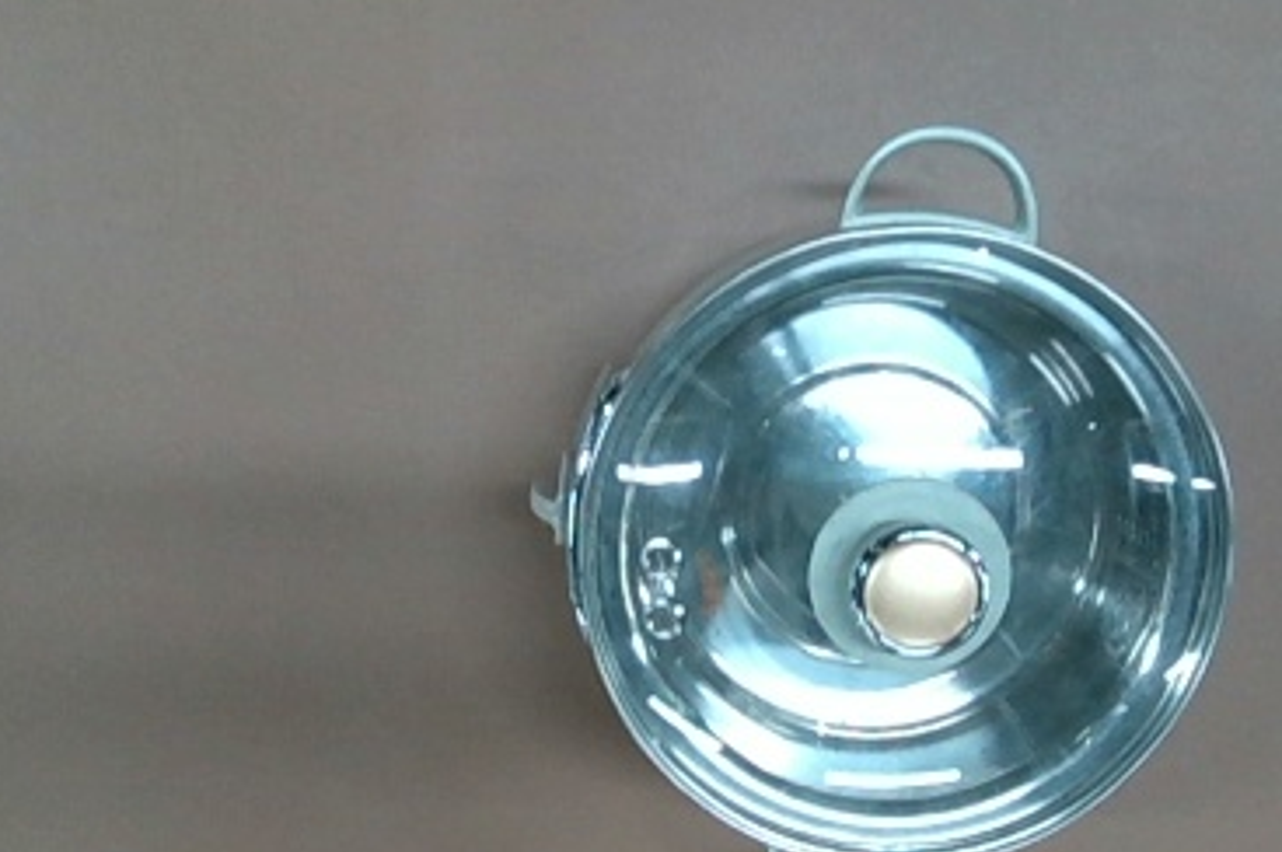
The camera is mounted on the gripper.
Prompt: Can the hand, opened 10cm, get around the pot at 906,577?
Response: No.

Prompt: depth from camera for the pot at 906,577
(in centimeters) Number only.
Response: 44.9

